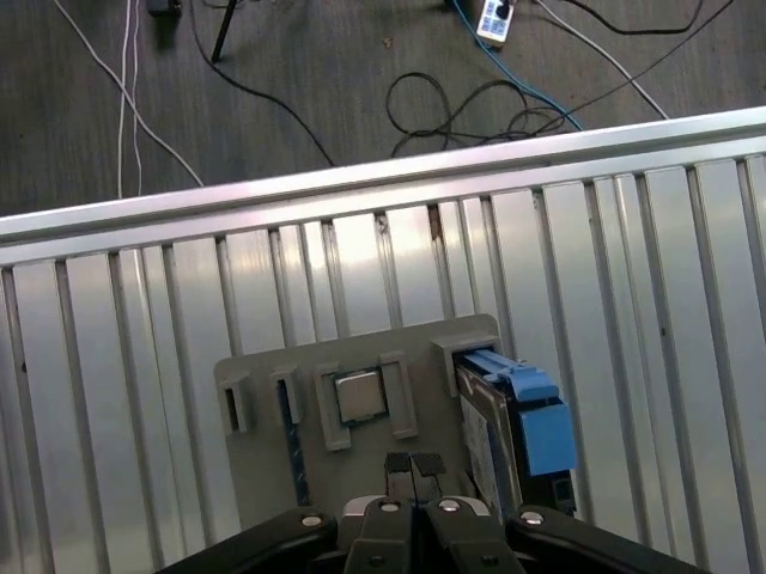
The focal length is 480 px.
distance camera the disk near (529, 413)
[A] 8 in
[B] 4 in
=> A
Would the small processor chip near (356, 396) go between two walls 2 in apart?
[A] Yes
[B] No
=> A
